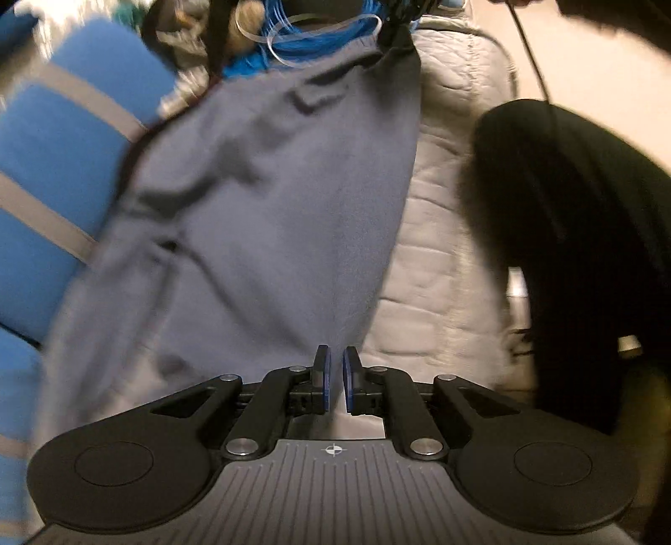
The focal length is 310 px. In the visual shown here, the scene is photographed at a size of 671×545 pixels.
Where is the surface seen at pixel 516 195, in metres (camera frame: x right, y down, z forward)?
(0.155, -0.074, 0.225)

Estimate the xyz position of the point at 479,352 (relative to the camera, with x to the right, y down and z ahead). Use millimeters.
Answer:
(104, 50, 201)

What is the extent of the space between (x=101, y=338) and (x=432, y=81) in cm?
49.7

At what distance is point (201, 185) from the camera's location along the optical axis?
1.015ft

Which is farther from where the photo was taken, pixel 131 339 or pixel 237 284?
pixel 131 339

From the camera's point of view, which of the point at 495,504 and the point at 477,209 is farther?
the point at 477,209

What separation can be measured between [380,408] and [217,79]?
1.993 ft

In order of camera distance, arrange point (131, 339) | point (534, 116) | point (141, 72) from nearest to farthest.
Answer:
point (534, 116), point (131, 339), point (141, 72)

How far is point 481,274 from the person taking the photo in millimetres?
230

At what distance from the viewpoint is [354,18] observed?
1.225 ft

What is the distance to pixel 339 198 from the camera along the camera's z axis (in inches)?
9.73

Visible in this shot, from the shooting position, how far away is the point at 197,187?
30.9 centimetres

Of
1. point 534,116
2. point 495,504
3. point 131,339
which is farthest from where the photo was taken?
point 131,339

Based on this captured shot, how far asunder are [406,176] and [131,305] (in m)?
0.321

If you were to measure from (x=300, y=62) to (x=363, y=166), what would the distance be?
31.9 cm

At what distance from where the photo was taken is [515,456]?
0.052 m

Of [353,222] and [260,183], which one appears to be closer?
[353,222]

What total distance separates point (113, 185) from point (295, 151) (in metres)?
0.363

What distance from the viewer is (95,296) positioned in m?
0.306

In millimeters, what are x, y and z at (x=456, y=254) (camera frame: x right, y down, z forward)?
(96, -21, 230)

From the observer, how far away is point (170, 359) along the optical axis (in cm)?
22.1

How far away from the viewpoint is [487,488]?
4.5 centimetres

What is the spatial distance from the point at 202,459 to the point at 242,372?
0.159 m
